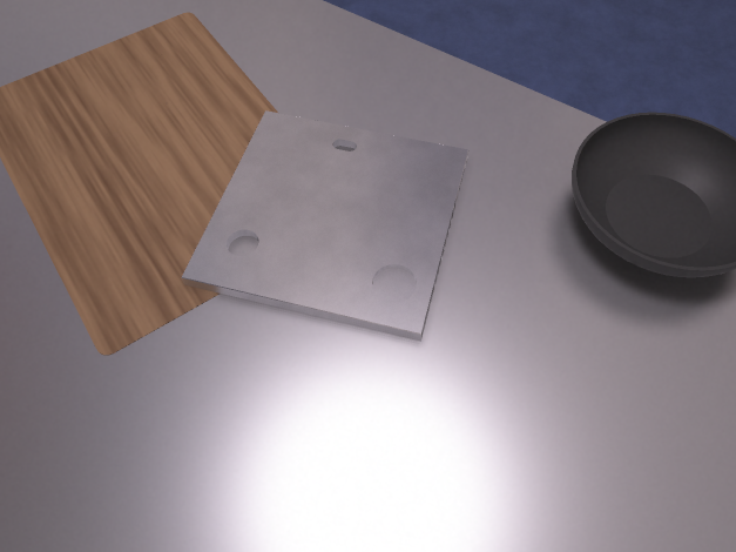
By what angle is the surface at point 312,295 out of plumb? 90 deg
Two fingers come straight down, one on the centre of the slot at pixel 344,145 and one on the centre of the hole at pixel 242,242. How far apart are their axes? 115 mm
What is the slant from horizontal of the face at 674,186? 2 deg
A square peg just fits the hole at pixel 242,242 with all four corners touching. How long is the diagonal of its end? 23 mm
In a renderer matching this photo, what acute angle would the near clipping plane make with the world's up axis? 59 deg
